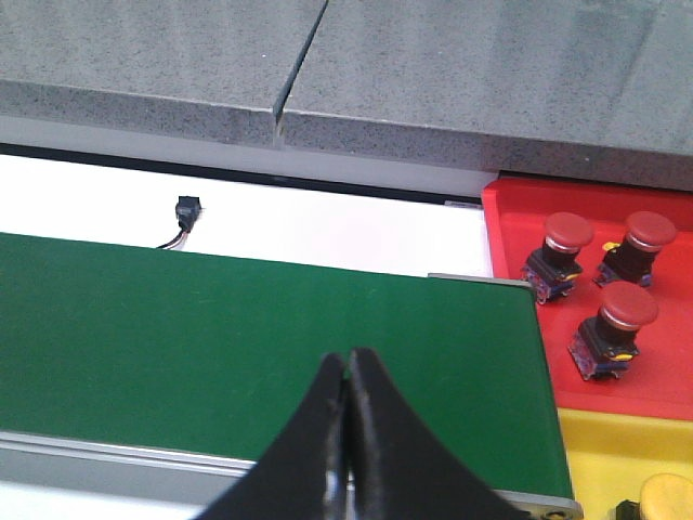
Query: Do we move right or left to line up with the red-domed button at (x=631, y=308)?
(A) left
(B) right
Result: B
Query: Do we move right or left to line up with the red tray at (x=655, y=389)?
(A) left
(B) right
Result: B
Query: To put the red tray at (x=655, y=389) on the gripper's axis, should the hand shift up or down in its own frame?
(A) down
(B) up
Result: A
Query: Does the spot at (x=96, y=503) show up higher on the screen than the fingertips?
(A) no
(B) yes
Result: A
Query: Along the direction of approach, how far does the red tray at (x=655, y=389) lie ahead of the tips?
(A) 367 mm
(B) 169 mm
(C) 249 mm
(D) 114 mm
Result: C
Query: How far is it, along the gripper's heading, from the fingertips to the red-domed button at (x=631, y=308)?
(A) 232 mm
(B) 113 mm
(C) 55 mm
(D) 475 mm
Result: A
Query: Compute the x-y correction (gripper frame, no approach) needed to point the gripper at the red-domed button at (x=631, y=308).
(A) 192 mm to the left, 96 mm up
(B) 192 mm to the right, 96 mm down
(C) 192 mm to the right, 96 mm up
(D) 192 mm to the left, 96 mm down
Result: B
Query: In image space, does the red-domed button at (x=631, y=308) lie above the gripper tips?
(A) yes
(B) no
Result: A
